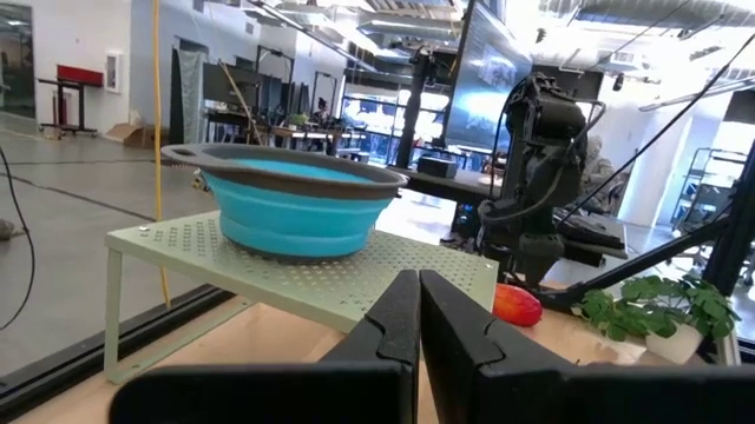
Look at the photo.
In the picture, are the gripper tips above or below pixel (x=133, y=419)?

above

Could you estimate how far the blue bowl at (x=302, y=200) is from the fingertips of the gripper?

7.6 inches

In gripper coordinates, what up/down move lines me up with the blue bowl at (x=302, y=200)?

down: 1.3 inches

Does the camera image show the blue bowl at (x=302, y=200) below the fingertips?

no

